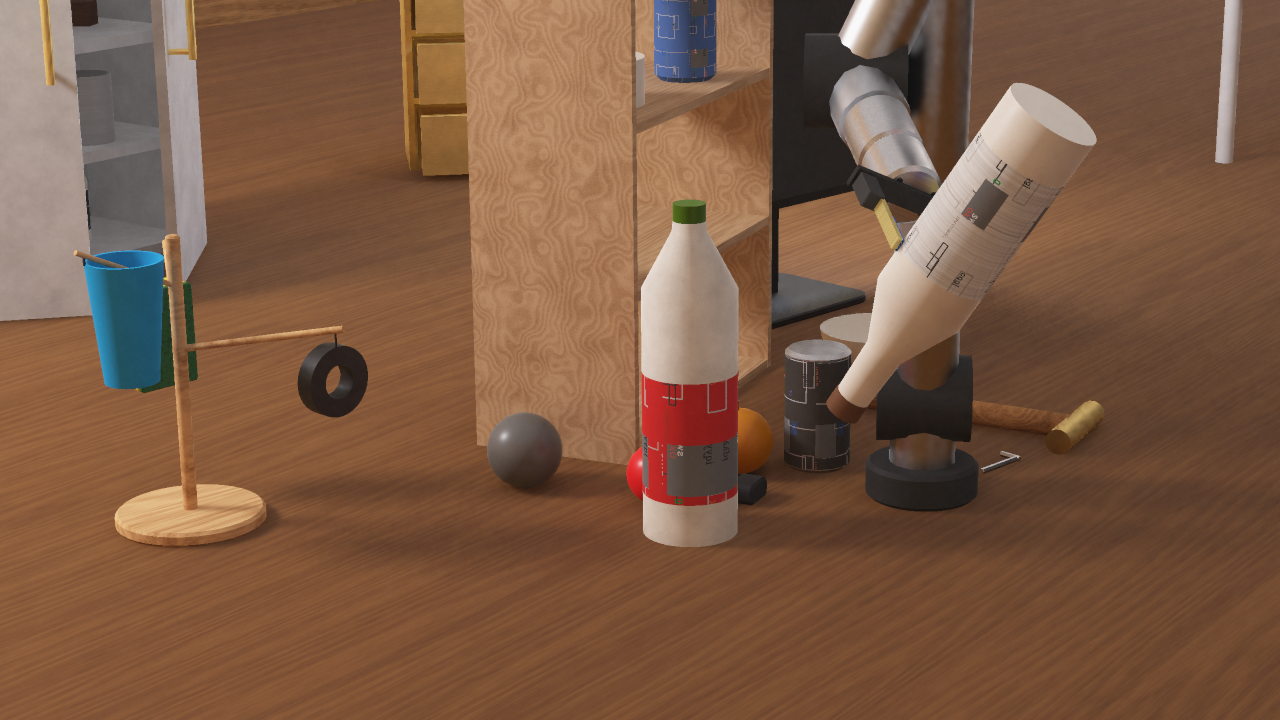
**Question:** how far away is the cup at <128, 316> from the camera in this shot
In cm, please.
**Answer:** 204 cm

**Question:** As seen in the photo, which lies farther from the camera: the bottle at <689, 388> or the spot at pixel <759, 303>?
**Answer:** the spot at pixel <759, 303>

**Question:** Tell me how far into the scene the spot at pixel <181, 7> sits, measured from the camera. In cm, please.
**Answer:** 307 cm

**Question:** Which object lies further away from the lens, the spot at pixel <1025, 665> or the spot at pixel <529, 268>?
**Answer:** the spot at pixel <529, 268>

**Question:** Along the viewing direction, how far away is the spot at pixel <956, 370> (cm)?
**Answer:** 217 cm

**Question:** Give me the range from the camera to the spot at pixel <274, 617>. In cm, please.
**Answer:** 195 cm

**Question:** Estimate the distance from the camera to the spot at pixel <171, 616>. In cm, please.
**Answer:** 196 cm

